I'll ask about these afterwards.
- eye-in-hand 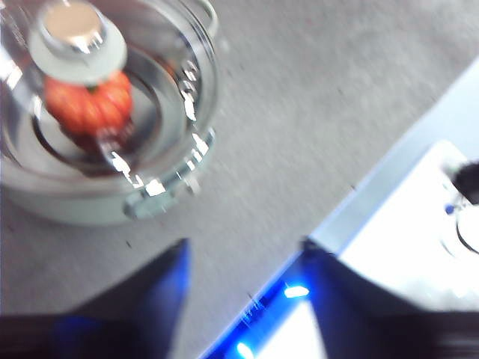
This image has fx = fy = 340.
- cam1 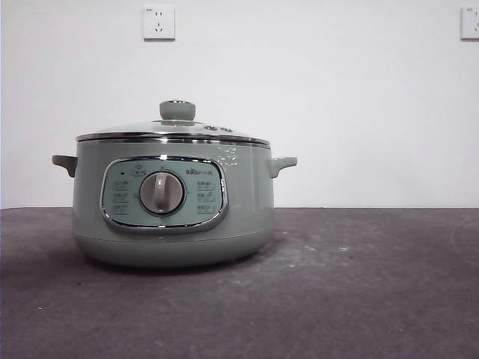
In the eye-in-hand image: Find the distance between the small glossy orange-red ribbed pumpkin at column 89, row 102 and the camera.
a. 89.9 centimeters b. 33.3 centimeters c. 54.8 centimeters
b. 33.3 centimeters

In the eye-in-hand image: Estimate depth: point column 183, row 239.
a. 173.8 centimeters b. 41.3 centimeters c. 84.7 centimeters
b. 41.3 centimeters

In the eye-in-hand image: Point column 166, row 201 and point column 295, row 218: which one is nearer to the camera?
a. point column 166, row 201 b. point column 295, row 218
a. point column 166, row 201

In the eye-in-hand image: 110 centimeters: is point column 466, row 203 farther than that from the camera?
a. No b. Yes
a. No

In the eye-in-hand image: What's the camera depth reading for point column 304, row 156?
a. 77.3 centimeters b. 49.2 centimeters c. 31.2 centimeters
b. 49.2 centimeters

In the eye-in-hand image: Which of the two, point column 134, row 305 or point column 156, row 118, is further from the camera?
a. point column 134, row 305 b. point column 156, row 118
b. point column 156, row 118

